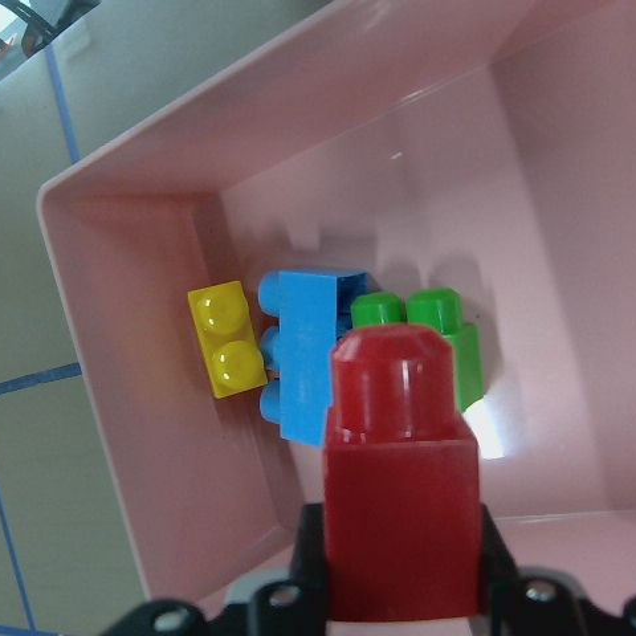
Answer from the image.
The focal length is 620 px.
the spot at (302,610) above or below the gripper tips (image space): below
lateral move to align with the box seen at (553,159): 0.082 m to the right
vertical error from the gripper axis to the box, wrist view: 0.116 m up
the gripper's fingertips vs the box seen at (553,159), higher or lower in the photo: lower
